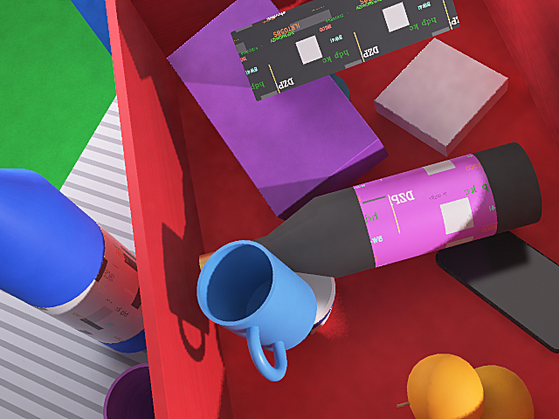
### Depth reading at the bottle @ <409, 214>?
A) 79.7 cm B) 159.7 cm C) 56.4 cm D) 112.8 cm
C

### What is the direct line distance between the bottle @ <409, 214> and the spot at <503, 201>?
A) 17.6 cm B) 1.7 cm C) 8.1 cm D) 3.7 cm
C

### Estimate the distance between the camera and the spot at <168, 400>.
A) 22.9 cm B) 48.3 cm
B

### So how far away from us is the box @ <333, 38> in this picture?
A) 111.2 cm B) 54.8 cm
B

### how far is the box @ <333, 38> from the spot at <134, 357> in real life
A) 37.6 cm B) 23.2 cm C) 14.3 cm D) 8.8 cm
A

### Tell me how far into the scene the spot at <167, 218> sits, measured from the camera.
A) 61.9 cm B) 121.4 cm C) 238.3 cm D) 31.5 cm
A

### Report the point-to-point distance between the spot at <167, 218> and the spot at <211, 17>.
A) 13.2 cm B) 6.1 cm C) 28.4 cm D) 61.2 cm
C

